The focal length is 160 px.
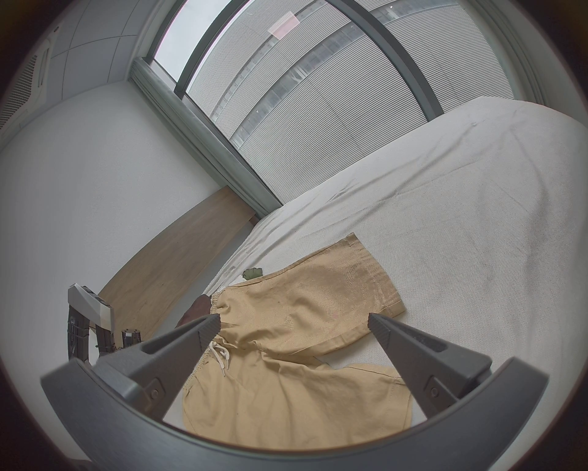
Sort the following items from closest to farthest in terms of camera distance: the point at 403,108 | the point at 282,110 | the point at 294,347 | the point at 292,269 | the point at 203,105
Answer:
the point at 294,347, the point at 292,269, the point at 403,108, the point at 282,110, the point at 203,105

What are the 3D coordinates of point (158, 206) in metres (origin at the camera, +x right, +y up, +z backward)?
(-0.995, 0.219, -0.946)

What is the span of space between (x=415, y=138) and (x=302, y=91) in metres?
0.80

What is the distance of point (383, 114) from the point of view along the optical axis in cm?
77.8

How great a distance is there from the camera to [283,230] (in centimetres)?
76.9

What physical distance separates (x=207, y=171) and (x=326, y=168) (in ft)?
3.64

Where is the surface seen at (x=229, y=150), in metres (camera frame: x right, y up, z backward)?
(-0.570, 0.764, -1.251)

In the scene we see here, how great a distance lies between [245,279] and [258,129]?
46.41 inches

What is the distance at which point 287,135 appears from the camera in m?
1.09

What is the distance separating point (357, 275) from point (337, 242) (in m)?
0.14

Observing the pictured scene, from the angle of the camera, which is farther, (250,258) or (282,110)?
(282,110)

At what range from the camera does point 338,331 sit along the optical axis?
0.20 meters

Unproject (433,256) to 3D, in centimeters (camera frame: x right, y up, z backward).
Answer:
(20.2, -2.9, -18.2)

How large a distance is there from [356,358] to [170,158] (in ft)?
5.69

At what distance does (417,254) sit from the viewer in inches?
8.08

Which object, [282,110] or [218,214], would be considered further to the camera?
[218,214]

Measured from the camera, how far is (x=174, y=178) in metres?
1.10

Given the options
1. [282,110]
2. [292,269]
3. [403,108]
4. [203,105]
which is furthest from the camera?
[203,105]

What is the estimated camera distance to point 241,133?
1.19m

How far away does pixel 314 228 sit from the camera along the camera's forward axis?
543 millimetres

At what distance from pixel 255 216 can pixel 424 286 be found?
148.5 centimetres

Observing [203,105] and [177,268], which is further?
[203,105]

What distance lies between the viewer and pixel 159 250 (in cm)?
82.9
